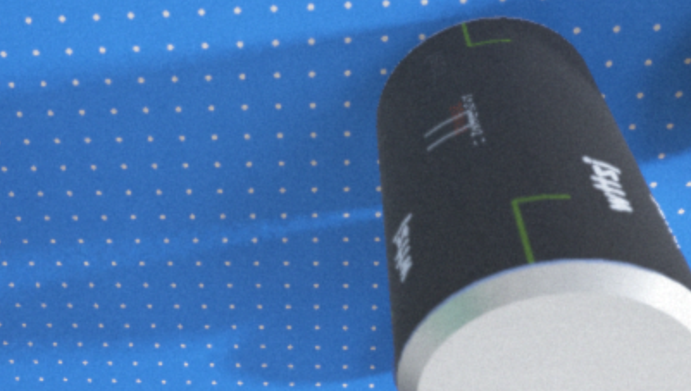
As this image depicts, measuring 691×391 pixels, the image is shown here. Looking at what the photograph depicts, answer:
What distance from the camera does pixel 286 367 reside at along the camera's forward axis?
355 millimetres

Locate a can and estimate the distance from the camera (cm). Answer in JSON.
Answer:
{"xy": [531, 262], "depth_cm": 17.2}

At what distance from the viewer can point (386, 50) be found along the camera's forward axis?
0.27 meters

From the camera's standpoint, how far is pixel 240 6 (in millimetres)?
263

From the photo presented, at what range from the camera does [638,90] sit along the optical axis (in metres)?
0.28

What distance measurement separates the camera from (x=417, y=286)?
0.19 m

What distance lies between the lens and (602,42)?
0.28m

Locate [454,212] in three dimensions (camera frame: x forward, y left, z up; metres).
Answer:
(0.196, -0.024, -0.004)

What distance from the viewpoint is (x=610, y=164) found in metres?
0.21

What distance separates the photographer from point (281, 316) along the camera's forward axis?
33.8cm
